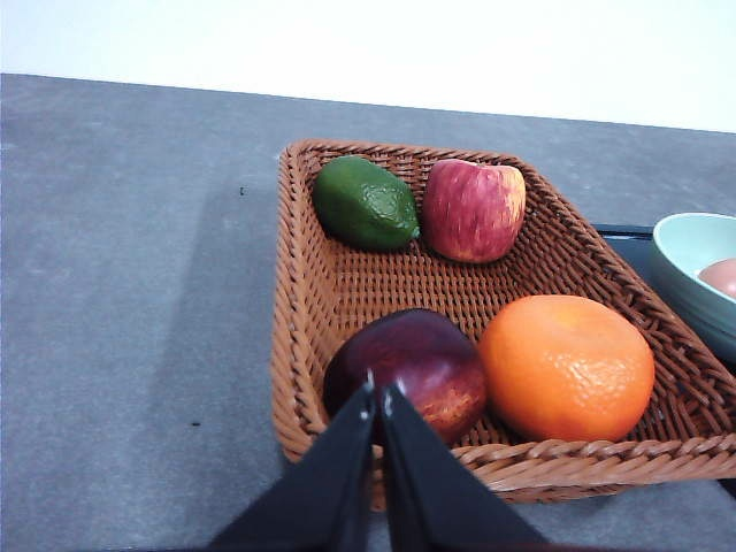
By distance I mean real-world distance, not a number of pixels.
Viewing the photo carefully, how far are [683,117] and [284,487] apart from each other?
34.84 inches

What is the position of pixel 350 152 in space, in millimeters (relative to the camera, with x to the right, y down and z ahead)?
(-25, -94, 398)

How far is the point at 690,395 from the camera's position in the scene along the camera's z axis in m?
0.231

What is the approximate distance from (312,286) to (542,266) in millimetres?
164

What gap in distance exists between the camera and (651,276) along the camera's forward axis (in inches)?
13.46

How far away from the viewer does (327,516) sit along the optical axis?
0.075 meters

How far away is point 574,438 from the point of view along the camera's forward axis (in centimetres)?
21.6

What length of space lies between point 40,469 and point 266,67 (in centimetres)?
55.3

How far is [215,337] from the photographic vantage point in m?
0.300

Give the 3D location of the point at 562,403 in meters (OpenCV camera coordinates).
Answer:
(0.073, 0.052, 0.213)

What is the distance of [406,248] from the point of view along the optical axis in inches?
15.10

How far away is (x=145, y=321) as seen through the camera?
11.96 inches

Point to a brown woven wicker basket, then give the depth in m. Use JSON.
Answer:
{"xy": [301, 346], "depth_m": 0.208}

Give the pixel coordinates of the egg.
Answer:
(723, 277)

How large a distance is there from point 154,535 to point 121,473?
0.114 feet

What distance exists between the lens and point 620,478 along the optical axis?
17.8 centimetres

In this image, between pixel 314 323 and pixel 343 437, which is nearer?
pixel 343 437

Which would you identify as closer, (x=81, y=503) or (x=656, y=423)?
(x=81, y=503)
